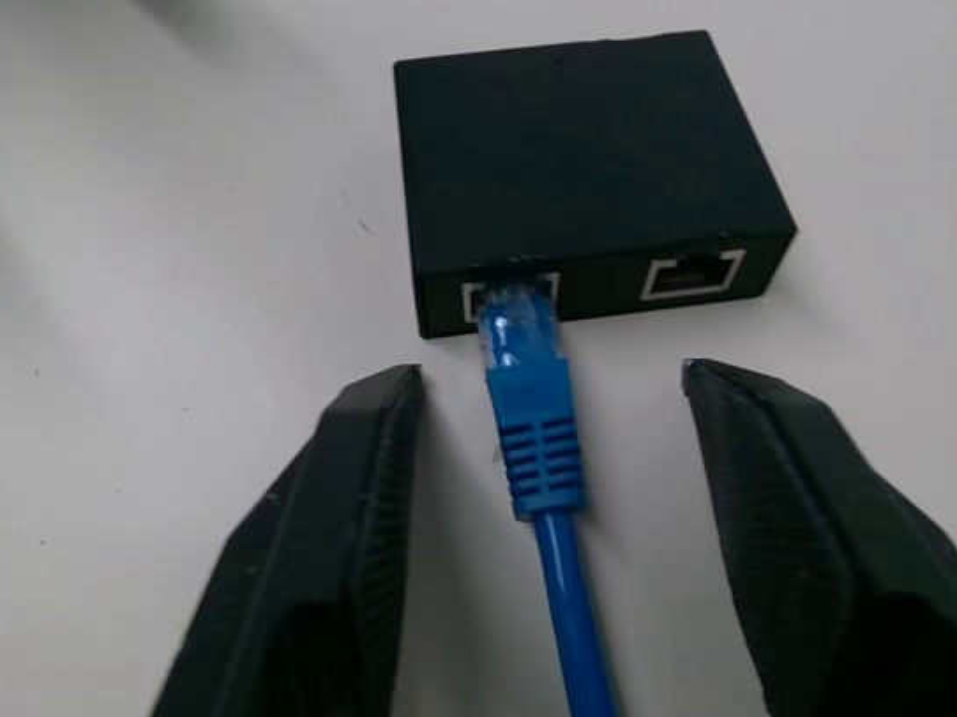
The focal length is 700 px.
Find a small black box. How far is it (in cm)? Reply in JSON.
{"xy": [601, 168], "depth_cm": 10.2}
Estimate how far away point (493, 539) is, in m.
0.094
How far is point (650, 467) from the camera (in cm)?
9.9
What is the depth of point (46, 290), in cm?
11.3
